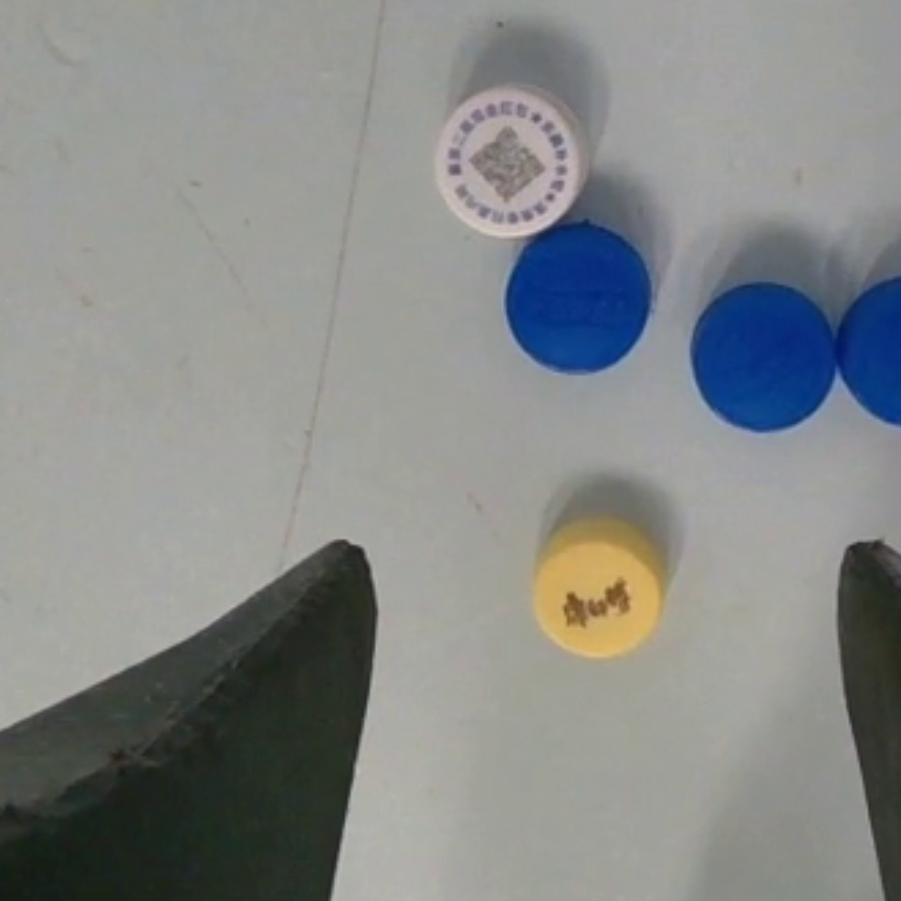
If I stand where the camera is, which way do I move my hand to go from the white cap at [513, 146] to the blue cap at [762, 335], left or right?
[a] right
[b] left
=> [a] right
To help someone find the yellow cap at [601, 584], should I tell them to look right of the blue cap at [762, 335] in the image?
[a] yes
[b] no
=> [b] no
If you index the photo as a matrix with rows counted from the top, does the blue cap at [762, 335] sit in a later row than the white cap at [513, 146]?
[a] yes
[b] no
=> [a] yes
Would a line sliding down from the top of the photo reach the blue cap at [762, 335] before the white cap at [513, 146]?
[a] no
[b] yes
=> [a] no
